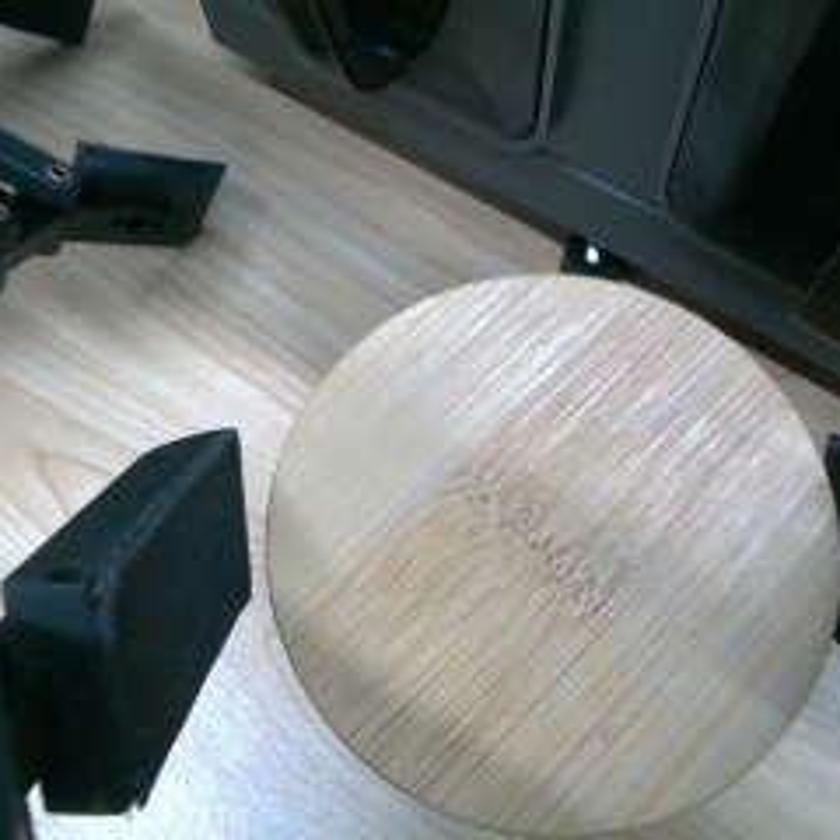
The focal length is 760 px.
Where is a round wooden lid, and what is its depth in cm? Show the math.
Location: (554, 533)
Edges: (267, 556), (838, 556)
Apparent size = 838 - 267 = 571 px
True size ≈ 5.9 cm
Distance = focal length × true size / apparent size = 760 × 5.9 / 571 = 7.9 cm
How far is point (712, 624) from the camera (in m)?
0.076
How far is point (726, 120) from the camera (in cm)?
12.5
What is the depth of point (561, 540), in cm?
7.9
